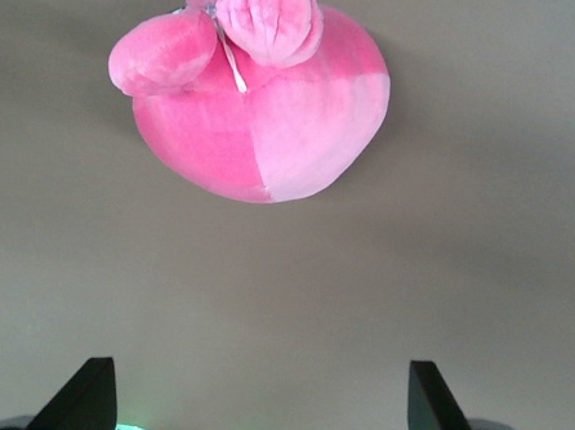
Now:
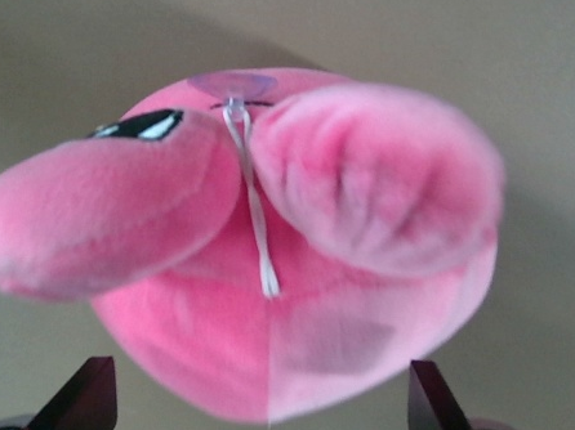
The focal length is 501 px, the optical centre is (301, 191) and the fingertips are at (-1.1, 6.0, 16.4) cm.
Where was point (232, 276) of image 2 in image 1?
[224, 87]
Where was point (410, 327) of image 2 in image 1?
[319, 105]
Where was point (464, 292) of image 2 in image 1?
[357, 94]
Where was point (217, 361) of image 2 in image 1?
[224, 135]
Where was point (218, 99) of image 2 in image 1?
[202, 4]
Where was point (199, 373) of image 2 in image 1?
[219, 149]
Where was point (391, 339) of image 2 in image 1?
[312, 113]
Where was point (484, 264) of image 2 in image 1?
[371, 82]
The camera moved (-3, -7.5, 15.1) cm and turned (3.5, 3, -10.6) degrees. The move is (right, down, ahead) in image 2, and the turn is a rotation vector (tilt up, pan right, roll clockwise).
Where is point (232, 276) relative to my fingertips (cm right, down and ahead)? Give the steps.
Match in image 1: (224, 87)
Lens distortion: small
Corrected for the turn = (224, 87) rotated by (-3.5, -3, 10.6) degrees = (216, 103)
Parallax in y = 103 - 276 = -173 px
Pixels from centre = 103 - 191 = -88 px
Depth = (focal length * move down - pixels from centre * move ahead) / parallax = (501 * (-7.5) - (-88) * 15.1) / (-173) = (-3757.5 - (-1328.8)) / (-173) = -2428.7 / (-173) = 14.0 cm
Right of the camera = (x - centre x) * depth / focal length = (232 - 301) * 14.0 / 501 = -1.9 cm
Down from the camera = (y - centre y) * depth / focal length = (276 - 191) * 14.0 / 501 = 2.4 cm
Offset = (right, down, depth) - fingertips = (-1.9, 2.4, 14.0) - (-1.1, 6.0, 16.4) = (-0.8, -3.6, -2.4) cm
Would the fingertips close on that exact spot? no
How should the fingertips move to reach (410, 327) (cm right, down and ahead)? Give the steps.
Match in image 1: (319, 105)
Lens distortion: small
Corrected for the turn = (319, 105) rotated by (-3.5, -3, 10.6) degrees = (305, 138)
Parallax in y = 138 - 327 = -189 px
Pixels from centre = 138 - 191 = -53 px
Depth = (focal length * move down - pixels from centre * move ahead) / parallax = (501 * (-7.5) - (-53) * 15.1) / (-189) = (-3757.5 - (-800.3)) / (-189) = -2957.2 / (-189) = 15.6 cm
Right of the camera = (x - centre x) * depth / focal length = (410 - 301) * 15.6 / 501 = 3.4 cm
Down from the camera = (y - centre y) * depth / focal length = (327 - 191) * 15.6 / 501 = 4.2 cm
Offset = (right, down, depth) - fingertips = (3.4, 4.2, 15.6) - (-1.1, 6.0, 16.4) = (4.5, -1.8, -0.8) cm
Would the fingertips close on that exact spot? maybe
